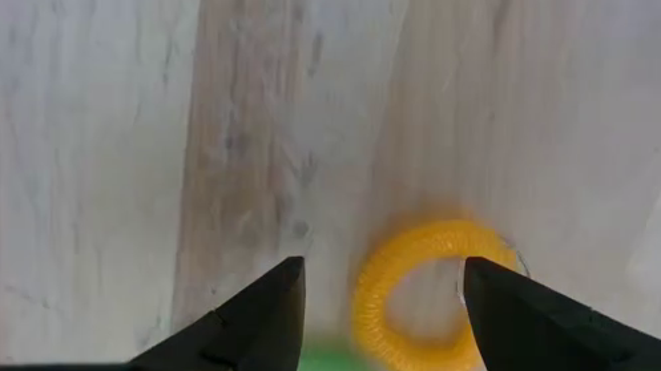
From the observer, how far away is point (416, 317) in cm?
13.1

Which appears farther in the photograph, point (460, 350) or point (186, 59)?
point (460, 350)

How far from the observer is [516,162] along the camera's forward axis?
0.12 m

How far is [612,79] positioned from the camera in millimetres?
114

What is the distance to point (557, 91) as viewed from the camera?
113 mm

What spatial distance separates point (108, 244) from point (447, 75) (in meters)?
0.10

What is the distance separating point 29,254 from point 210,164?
0.05 metres

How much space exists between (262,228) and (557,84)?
8.7 cm

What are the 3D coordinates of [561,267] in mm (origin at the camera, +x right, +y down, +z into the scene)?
(74, 26, 133)

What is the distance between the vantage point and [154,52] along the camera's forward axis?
0.319 ft

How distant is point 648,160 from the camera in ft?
0.41

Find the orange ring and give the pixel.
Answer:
(420, 301)

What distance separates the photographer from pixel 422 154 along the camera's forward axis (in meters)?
0.11

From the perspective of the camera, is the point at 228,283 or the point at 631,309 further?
the point at 631,309

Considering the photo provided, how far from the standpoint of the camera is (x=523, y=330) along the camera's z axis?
76 millimetres

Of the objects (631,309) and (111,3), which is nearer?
(111,3)

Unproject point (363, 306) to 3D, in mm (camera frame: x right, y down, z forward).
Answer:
(10, 34, 122)

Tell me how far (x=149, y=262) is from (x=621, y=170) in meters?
0.14
